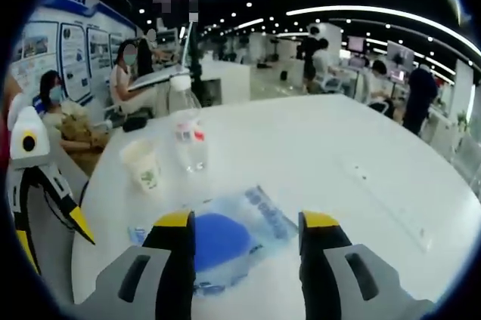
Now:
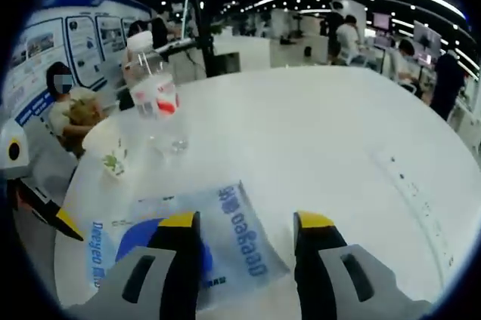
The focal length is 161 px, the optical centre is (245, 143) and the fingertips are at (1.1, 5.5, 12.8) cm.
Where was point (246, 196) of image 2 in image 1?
[264, 193]
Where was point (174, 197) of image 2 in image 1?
[211, 200]
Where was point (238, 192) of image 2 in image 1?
[258, 192]
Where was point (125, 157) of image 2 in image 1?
[159, 173]
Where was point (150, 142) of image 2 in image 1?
[178, 161]
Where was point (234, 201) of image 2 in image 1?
[257, 197]
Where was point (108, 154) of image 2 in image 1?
[147, 170]
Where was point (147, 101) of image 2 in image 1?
[186, 131]
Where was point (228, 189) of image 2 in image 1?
[251, 190]
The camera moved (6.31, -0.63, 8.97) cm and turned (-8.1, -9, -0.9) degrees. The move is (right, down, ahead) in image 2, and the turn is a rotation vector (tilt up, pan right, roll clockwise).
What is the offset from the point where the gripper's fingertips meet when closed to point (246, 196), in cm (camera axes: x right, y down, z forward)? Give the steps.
Same point in image 1: (264, 193)
Lens distortion: small
With the camera's turn undone = (264, 193) rotated by (8.1, 9, 0.9) degrees = (289, 171)
Shift in x = 289 - 246 = 43 px
Pixels from centre = 289 - 245 = 44 px
Depth = (focal length × move right - pixels from centre × move ahead) / shift = (161 × 6.31 - 44 × 8.97) / 43 = (1015.91 - 394.68) / 43 = 621.23 / 43 = 14.4 cm
Right of the camera ≈ 0.1 cm
Down from the camera ≈ 5.0 cm
Offset = (right, down, depth) - fingertips = (0.1, 5.0, 14.4) - (1.1, 5.5, 12.8) = (-1.0, -0.5, 1.6) cm
Would closing now pinch that exact spot? no
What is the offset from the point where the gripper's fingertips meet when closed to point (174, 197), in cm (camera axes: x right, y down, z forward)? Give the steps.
Same point in image 1: (211, 200)
Lens distortion: too large to triangulate
Estimated depth ≈ 16.2 cm
Right of the camera ≈ -8.1 cm
Down from the camera ≈ 6.2 cm
Offset = (right, down, depth) - fingertips = (-8.1, 6.2, 16.2) - (1.1, 5.5, 12.8) = (-9.2, 0.7, 3.4) cm
Would closing now pinch that exact spot? no
